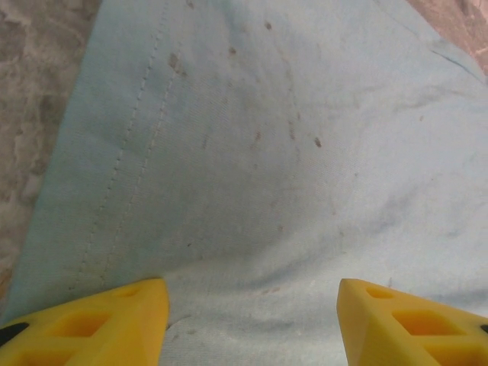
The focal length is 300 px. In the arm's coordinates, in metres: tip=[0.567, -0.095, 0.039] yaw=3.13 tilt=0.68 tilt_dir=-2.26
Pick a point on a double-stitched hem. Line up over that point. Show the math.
Double-stitched hem: at (126, 160)
Where the gripper would land: (232, 284)
Gap right in the image ≈ -0.036 m
Gap up in the image ≈ 0.042 m
Image right, in the arm's axes = (cos(yaw), sin(yaw)) = (cos(3.13), sin(3.13)) = (-1.000, 0.012)
Image up, in the arm's axes = (-sin(yaw), cos(yaw)) = (-0.012, -1.000)
Move = gap right × image right + gap up × image up = -0.036 × (-1.000, 0.012) + 0.042 × (-0.012, -1.000) = (0.035, -0.042) m
Target = tip + move = (0.567, -0.095) + (0.035, -0.042) = (0.602, -0.137) m
Distance to move = √(0.035² + (-0.042)²) = 0.055 m
Already lined up (within 0.02 m)? 0.055 ≥ 0.02, so no
